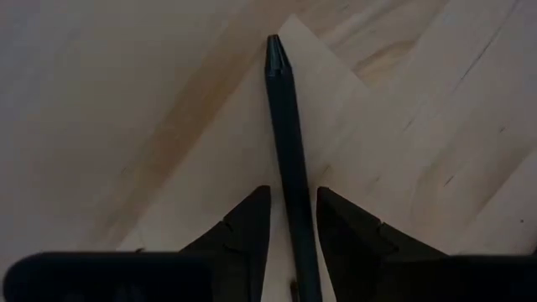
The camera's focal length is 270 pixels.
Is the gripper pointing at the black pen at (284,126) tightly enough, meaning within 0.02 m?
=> no
